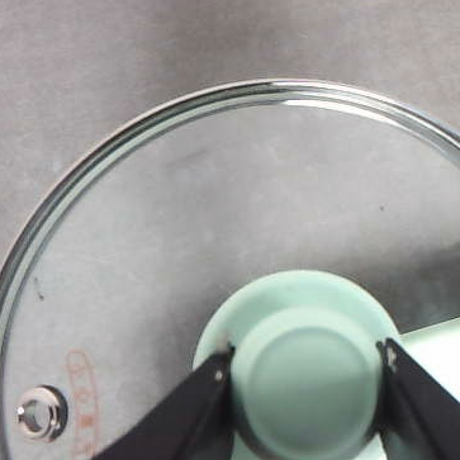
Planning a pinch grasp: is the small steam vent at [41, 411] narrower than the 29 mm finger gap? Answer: Yes.
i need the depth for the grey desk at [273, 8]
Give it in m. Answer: 0.428 m.
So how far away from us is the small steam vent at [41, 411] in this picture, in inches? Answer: 5.8 in.
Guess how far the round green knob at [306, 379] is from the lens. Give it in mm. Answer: 105 mm.
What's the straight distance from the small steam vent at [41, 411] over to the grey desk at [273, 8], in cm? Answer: 35.1 cm.
